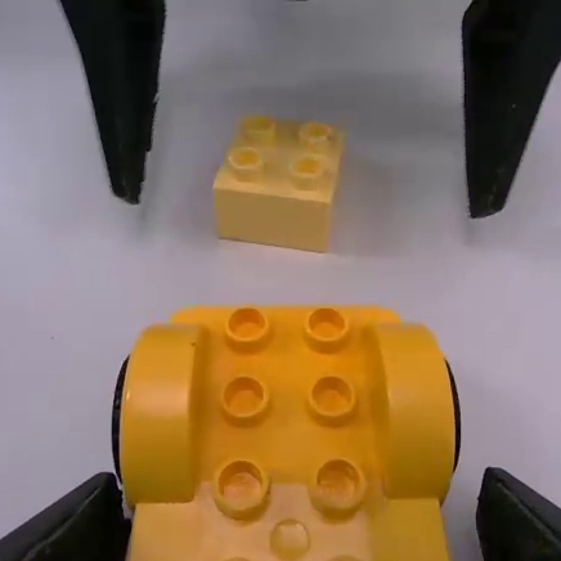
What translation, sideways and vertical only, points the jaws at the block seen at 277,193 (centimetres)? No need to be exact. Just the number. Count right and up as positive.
(-1, 4)

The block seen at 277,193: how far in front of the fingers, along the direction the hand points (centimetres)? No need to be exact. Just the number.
6

